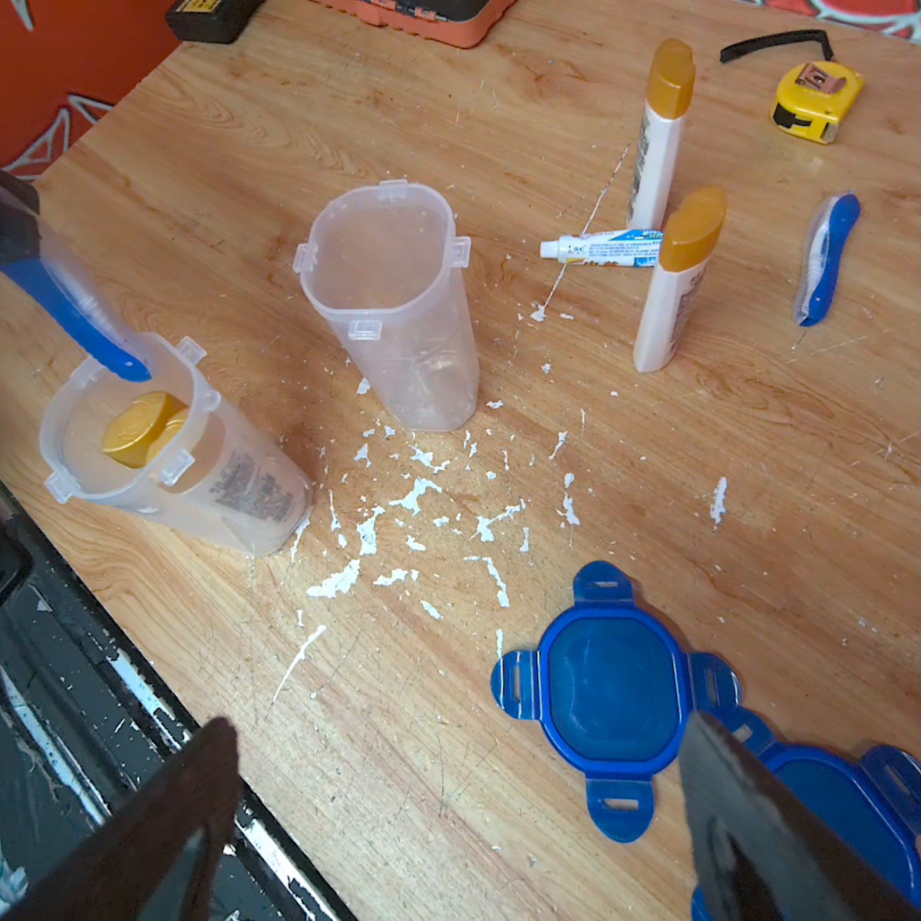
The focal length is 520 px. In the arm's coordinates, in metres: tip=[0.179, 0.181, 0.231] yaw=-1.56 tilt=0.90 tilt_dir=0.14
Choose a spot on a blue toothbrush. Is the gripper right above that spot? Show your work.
Blue toothbrush: at (74, 315)
Going straight down, the gripper lands at: (527, 715)
Offset right in the image ≈ -0.179 m
Offset up in the image ≈ 0.148 m
Image right, in the arm's axes = (cos(yaw), sin(yaw)) = (cos(-1.56), sin(-1.56)) = (0.011, -1.000)
Image up, in the arm's axes = (-sin(yaw), cos(yaw)) = (1.000, 0.011)
Move = offset right × image right + offset up × image up = -0.179 × (0.011, -1.000) + 0.148 × (1.000, 0.011) = (0.146, 0.181) m
Goal = tip + move = (0.179, 0.181) + (0.146, 0.181) = (0.325, 0.362) m
Distance to move = √(0.146² + 0.181²) = 0.233 m
Lined up (within 0.02 m)? 0.233 ≥ 0.02, so no
